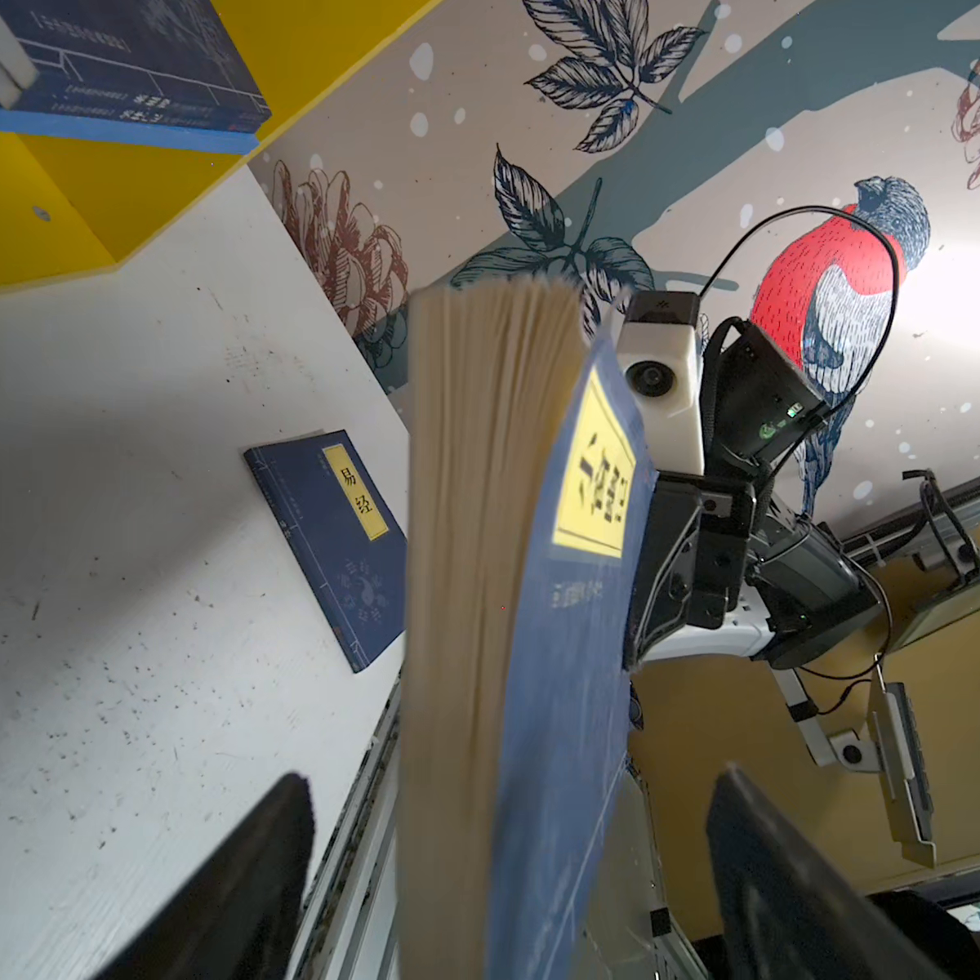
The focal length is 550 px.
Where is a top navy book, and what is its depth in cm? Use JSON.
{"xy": [133, 59], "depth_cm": 22.0}
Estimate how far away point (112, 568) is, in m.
0.298
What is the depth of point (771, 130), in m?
0.621
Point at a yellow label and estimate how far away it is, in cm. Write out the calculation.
Pixel: (345, 471)
Edge pixels: (332, 446), (381, 536)
Apparent span = √((381 − 332)² + (536 − 446)²) = 102 px
Real span ≈ 9.2 cm
Depth = focal length × real span / apparent span = 550 × 9.2 / 102 = 49.6 cm
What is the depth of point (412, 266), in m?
0.728
